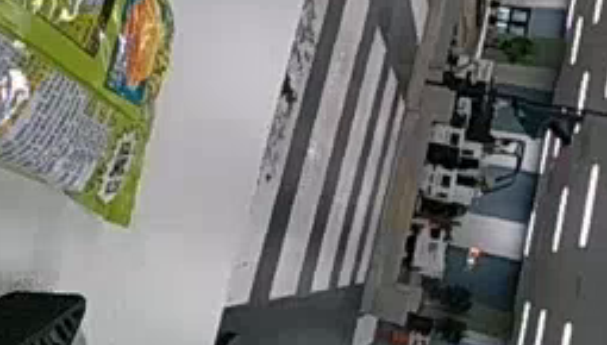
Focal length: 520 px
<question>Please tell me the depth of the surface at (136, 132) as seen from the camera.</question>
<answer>Approx. 0.34 m</answer>
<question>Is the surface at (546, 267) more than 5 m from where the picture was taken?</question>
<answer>Yep</answer>
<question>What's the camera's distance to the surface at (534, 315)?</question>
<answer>Approx. 10.99 m</answer>
